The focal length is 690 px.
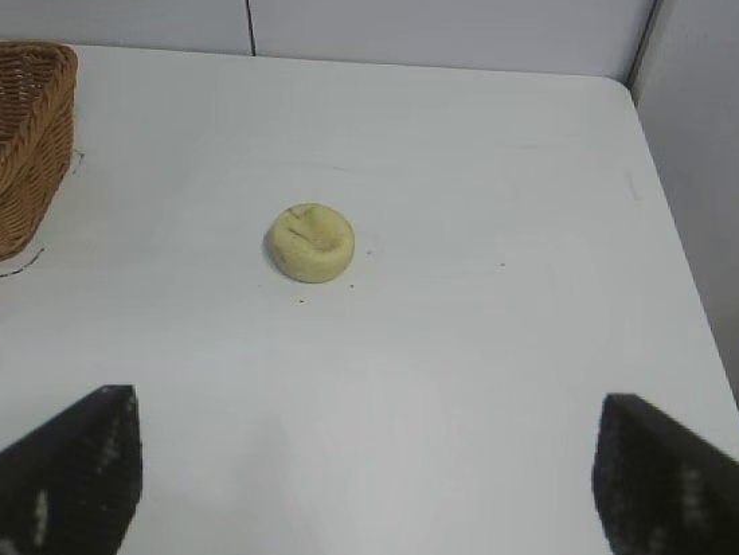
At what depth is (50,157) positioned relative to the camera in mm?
512

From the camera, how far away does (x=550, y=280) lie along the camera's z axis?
49.2 cm

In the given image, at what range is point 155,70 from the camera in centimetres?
66.8

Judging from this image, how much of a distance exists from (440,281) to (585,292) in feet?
0.332

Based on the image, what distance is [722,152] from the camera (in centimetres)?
67.9

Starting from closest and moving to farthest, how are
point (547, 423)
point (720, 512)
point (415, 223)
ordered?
point (720, 512), point (547, 423), point (415, 223)

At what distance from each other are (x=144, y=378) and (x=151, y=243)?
11.9 centimetres

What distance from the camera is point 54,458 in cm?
9.2

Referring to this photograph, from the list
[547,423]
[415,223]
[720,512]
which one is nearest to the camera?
[720,512]

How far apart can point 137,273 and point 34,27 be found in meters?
0.362

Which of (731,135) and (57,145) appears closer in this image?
(57,145)

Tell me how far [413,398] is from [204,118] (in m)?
0.338

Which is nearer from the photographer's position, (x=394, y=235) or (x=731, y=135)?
(x=394, y=235)

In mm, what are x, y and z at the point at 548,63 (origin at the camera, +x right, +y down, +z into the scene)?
(178, -213, 684)

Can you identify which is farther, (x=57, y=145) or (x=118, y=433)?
(x=57, y=145)

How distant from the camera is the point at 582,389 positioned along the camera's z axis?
43.0 cm

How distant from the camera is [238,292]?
47.9cm

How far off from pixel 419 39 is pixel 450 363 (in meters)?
0.370

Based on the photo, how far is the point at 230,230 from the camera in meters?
0.519

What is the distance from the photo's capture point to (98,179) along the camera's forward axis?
0.556 meters

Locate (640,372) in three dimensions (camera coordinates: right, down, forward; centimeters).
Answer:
(17.1, 6.0, 43.9)

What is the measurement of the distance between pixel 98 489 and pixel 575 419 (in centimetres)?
35.6

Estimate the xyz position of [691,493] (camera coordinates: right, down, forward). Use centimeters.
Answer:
(4.2, 2.8, 9.2)
